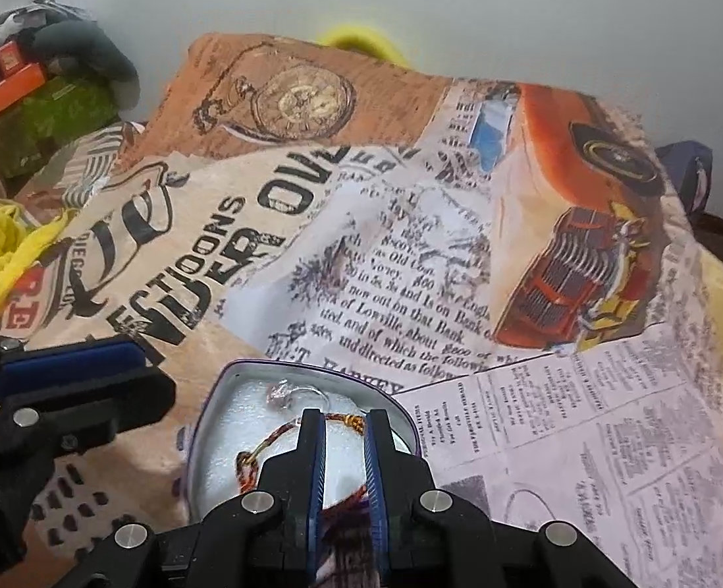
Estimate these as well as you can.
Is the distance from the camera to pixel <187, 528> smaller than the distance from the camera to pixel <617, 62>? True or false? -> True
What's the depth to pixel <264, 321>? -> 22.5cm
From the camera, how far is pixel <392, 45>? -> 112.7cm
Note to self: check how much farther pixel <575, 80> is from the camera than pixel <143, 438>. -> 86.9cm
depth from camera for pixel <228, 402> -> 17.9cm
